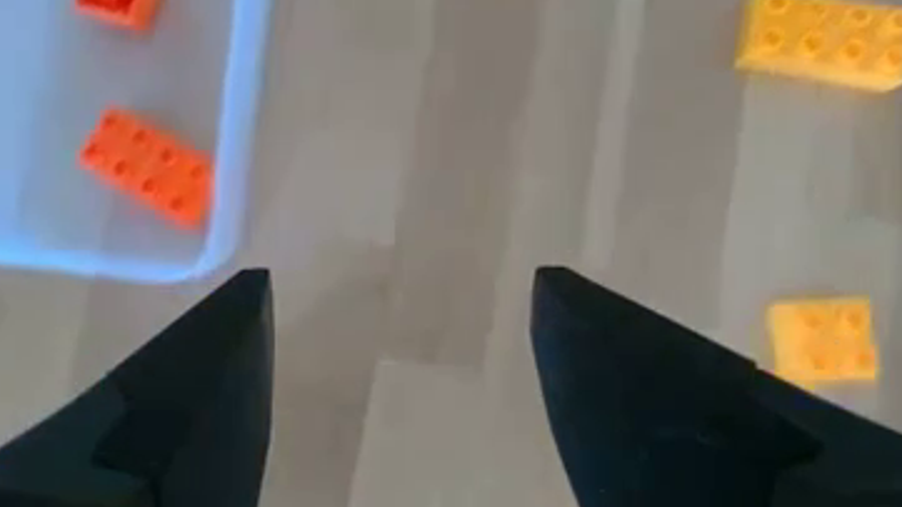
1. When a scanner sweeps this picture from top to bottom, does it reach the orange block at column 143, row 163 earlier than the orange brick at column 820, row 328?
yes
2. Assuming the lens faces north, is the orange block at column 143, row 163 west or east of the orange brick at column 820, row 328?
west
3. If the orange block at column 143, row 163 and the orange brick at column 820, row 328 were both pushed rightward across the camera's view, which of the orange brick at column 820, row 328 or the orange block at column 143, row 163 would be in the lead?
the orange brick
